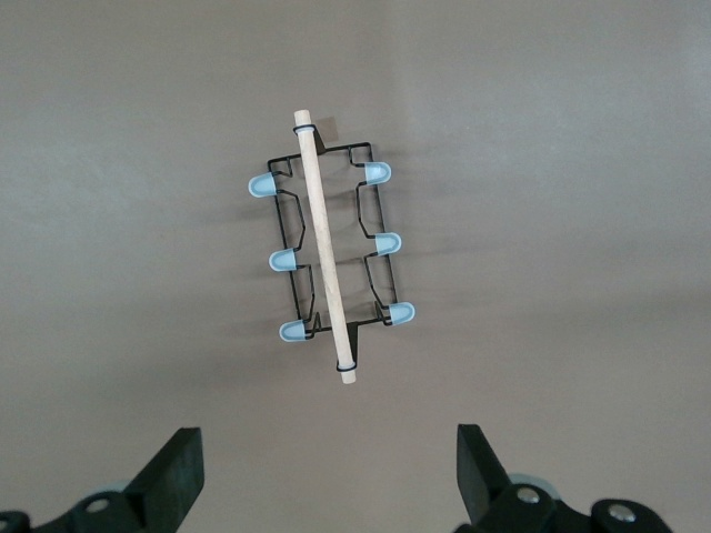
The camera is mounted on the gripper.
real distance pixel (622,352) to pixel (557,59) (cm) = 39.4
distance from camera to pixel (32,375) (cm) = 58.0
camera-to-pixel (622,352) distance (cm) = 58.3
